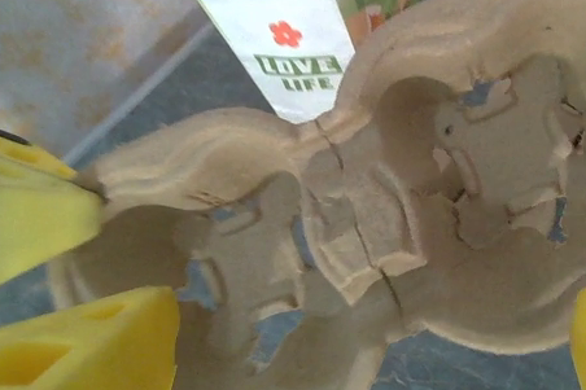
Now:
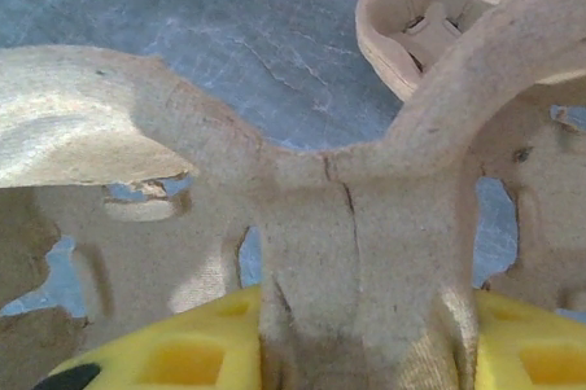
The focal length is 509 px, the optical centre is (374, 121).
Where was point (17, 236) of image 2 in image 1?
out of view
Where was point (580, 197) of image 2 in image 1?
out of view
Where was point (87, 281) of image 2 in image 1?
out of view
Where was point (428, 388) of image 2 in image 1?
out of view
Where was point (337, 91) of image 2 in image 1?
hidden
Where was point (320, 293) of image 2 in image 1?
out of view
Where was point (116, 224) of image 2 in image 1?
out of view
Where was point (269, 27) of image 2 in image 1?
hidden
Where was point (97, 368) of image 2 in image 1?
on the gripper
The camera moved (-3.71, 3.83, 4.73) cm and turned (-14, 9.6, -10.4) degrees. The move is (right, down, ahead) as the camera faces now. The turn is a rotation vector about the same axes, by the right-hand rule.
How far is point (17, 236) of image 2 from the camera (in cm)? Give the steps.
In image 1: out of view, so can't triangulate
Estimated depth: about 10.2 cm
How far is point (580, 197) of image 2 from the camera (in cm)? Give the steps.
In image 1: out of view, so can't triangulate
Estimated depth: about 9.2 cm
